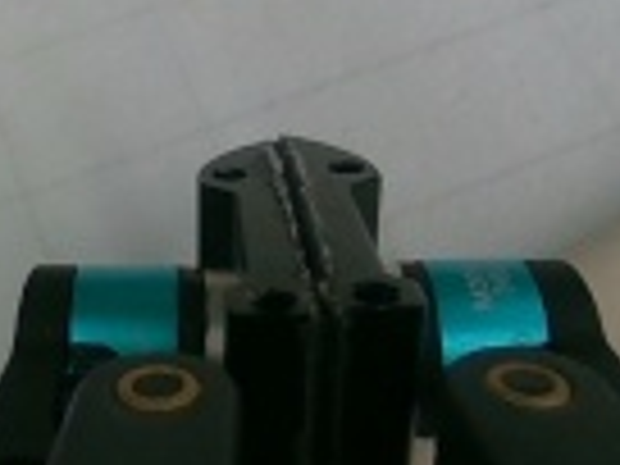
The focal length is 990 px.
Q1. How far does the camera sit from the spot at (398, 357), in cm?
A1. approx. 7.5 cm

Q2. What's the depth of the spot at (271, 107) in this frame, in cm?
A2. approx. 12.5 cm

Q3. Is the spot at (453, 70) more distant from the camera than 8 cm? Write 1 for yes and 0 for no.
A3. 1

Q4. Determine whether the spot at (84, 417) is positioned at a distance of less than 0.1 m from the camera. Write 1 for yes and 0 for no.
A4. 1

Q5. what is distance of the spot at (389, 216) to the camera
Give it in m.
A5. approx. 0.118 m

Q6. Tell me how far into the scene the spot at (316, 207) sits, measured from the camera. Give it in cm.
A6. approx. 8.6 cm

